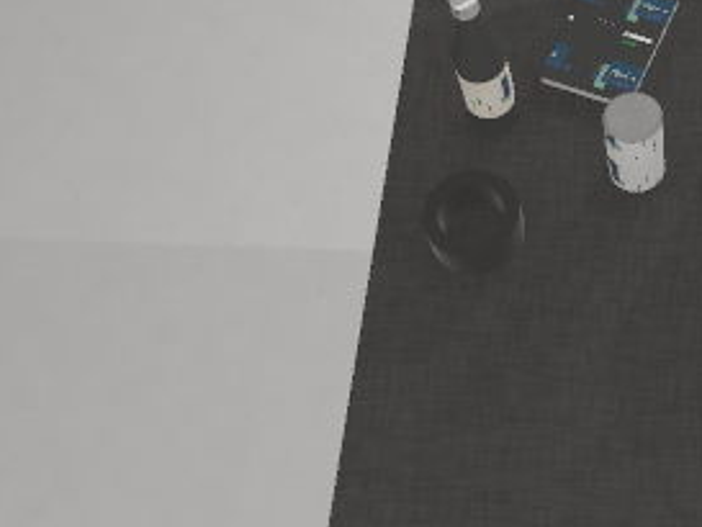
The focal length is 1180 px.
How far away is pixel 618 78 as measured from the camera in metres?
1.42

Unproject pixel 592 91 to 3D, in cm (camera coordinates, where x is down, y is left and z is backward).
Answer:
(-21.3, -29.5, -142.1)

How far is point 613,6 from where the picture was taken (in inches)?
57.70

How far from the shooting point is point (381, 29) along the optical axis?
8.223 feet

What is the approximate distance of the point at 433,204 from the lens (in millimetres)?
1374

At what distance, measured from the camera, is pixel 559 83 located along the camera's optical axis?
1443 millimetres

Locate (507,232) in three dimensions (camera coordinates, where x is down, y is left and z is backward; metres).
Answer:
(-0.036, -0.178, -1.334)

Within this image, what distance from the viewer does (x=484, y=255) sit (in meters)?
1.33

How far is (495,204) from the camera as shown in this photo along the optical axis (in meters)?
1.40

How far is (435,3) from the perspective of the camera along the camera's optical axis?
1.55 meters
